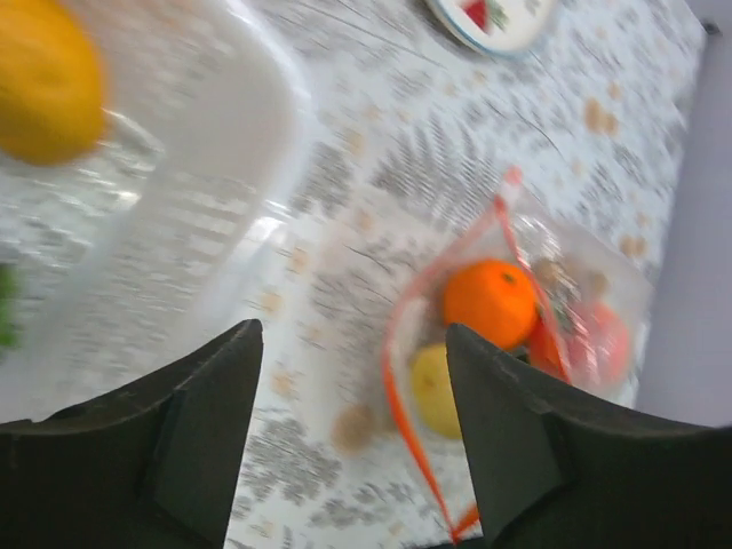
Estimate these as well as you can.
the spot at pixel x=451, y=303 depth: 35.8 centimetres
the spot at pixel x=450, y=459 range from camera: 41.8 centimetres
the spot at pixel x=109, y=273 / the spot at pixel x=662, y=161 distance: 68.7 centimetres
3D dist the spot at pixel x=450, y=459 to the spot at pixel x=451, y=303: 16.1 centimetres
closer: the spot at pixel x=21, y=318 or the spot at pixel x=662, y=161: the spot at pixel x=21, y=318
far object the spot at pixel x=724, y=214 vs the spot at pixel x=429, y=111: the spot at pixel x=724, y=214
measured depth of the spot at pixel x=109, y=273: 24.4 centimetres
